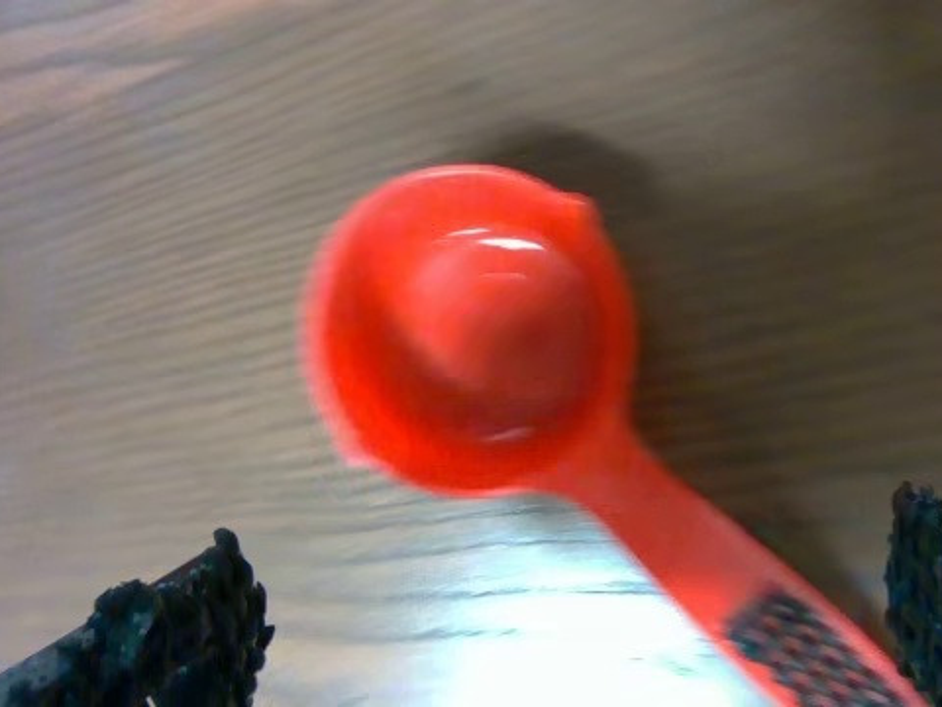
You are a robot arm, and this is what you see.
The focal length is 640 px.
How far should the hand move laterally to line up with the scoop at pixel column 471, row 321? left: 1.9 cm
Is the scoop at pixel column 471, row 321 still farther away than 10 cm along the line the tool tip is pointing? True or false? false
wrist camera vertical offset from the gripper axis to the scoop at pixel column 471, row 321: up: 1.4 cm
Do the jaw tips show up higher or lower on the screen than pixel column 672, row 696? higher
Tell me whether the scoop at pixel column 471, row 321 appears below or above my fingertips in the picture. above
